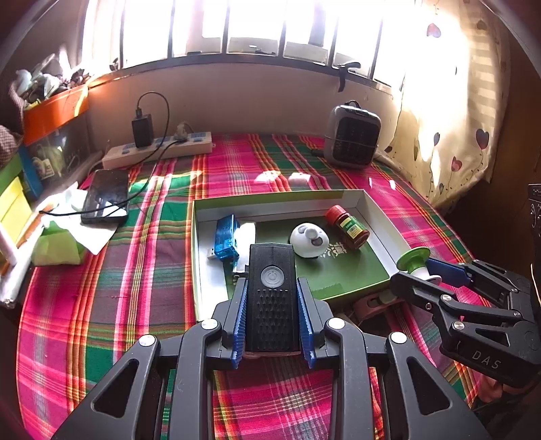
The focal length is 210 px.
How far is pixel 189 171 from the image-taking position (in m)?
0.345

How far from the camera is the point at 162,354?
6.3cm

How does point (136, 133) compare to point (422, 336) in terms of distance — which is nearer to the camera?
point (422, 336)

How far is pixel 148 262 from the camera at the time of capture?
20.4cm

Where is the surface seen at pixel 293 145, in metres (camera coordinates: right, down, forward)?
(0.059, -0.209, 0.484)

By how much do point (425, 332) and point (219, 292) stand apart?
237 millimetres

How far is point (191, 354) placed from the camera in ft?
0.198

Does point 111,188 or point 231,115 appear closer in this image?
point 111,188

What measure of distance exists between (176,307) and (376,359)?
172 mm

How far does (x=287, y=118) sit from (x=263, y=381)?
0.569 meters

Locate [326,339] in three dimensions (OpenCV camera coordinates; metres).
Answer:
(0.023, 0.044, 0.074)

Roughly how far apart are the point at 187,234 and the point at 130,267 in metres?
0.082

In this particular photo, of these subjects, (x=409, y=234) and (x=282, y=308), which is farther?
(x=409, y=234)

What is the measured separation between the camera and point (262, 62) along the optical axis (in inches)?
15.52

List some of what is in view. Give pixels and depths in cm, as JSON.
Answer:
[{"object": "plaid cloth", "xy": [111, 298], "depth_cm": 16.5}, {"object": "white power strip", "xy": [159, 152], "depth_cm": 36.7}, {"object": "grey heater", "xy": [351, 137], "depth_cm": 37.4}, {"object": "pink gadget", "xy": [375, 299], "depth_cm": 17.8}, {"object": "black remote", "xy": [273, 298], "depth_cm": 10.6}, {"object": "black phone", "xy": [106, 196], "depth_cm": 24.6}]

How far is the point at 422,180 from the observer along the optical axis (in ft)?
1.635

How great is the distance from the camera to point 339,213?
250 mm

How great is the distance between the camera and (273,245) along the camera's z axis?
0.416 feet
